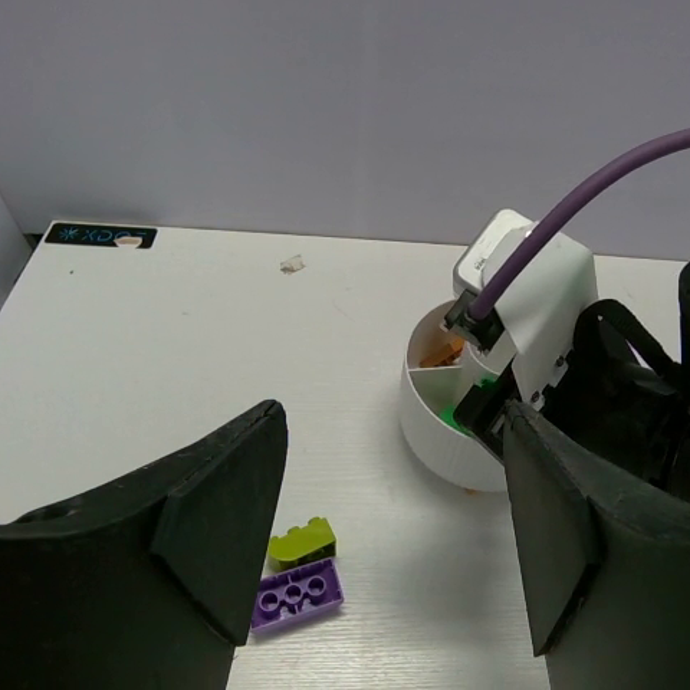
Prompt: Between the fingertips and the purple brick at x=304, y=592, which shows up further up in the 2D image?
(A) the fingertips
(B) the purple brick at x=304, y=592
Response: A

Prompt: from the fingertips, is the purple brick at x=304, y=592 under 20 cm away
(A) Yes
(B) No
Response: B

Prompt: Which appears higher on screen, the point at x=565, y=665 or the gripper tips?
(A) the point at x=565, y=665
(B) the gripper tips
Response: B

